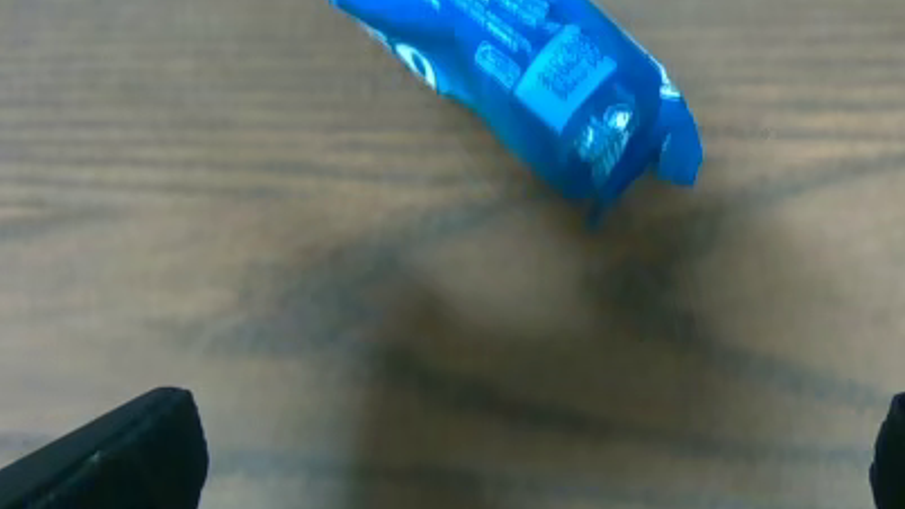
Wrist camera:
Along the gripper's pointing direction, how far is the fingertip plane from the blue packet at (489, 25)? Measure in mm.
about 117 mm
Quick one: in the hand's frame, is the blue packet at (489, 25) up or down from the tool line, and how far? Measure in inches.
up by 0.9 in
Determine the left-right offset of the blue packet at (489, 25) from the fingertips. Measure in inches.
left by 0.4 in
